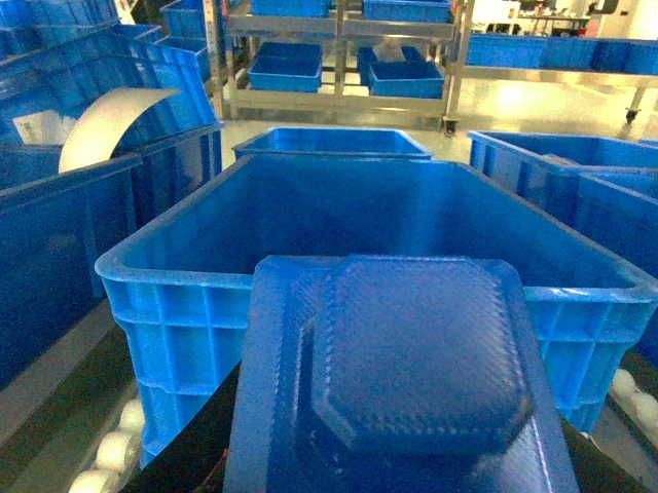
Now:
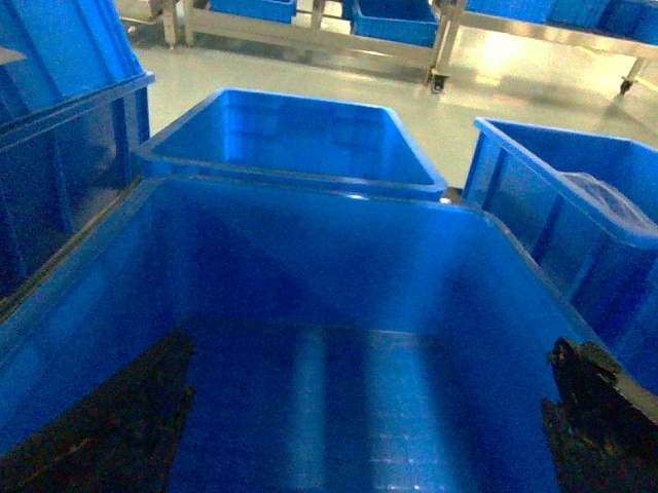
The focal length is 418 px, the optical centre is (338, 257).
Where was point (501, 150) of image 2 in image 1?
[487, 147]
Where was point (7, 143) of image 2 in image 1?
[156, 149]
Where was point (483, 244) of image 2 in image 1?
[459, 179]
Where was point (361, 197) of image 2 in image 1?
[376, 159]
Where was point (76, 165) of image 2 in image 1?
[183, 175]
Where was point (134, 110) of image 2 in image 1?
[213, 145]
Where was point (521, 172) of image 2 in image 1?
[500, 156]
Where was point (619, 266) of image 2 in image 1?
[560, 192]
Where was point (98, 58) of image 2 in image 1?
[193, 108]
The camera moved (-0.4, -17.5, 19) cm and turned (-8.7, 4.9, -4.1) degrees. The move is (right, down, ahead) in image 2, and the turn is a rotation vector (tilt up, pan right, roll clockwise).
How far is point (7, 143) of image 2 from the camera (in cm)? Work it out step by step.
Match in image 1: (156, 149)
Lens distortion: small
Without the rotation = (156, 149) rotated by (8.7, -4.9, 4.1) degrees = (111, 56)
Shift in x = 111 - 7 = 104 px
Pixels from centre = 111 - 338 = -227 px
Depth = (focal length * move right - pixels from centre * move ahead) / shift = (418 * (-0.4) - (-227) * 19) / 104 = (-167.2 - (-4313)) / 104 = 4145.8 / 104 = 39.9 cm
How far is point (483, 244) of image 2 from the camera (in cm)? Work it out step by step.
Match in image 1: (459, 179)
Lens distortion: small
Without the rotation = (459, 179) rotated by (8.7, -4.9, 4.1) degrees = (433, 121)
Shift in y = 121 - 244 = -123 px
Pixels from centre = 121 - 257 = -136 px
Depth = (focal length * move down - pixels from centre * move ahead) / shift = (418 * (-17.5) - (-136) * 19) / (-123) = (-7315 - (-2584)) / (-123) = -4731 / (-123) = 38.5 cm
